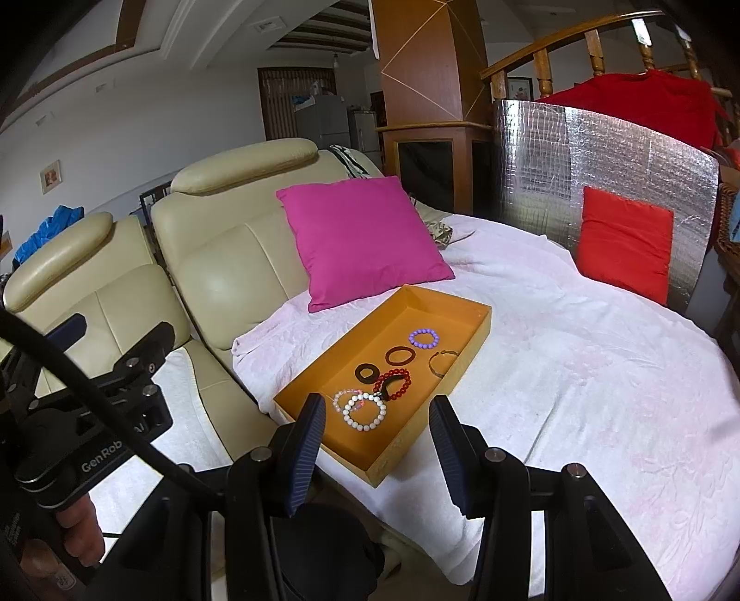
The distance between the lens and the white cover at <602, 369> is 40.3cm.
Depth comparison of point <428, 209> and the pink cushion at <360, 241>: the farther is point <428, 209>.
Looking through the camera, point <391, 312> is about 58.6cm away.
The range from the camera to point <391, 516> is 34.8cm.
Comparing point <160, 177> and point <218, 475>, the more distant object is point <160, 177>.
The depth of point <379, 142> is 433.4cm.
